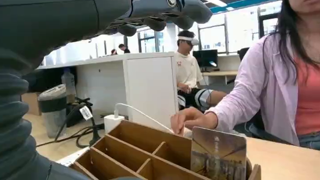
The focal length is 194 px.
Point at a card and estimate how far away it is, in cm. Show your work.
Pixel: (218, 153)
Edge pixels: (191, 152), (246, 156)
Apparent size = sqrt((246 - 191)**2 + (156 - 152)**2) = 55 px
Actual size ~ 5.3 cm
Depth = focal length * actual size / apparent size = 194 * 5.3 / 55 = 18.7 cm
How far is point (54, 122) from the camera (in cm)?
63.1
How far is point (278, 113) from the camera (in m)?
0.61
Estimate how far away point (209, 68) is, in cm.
291.4
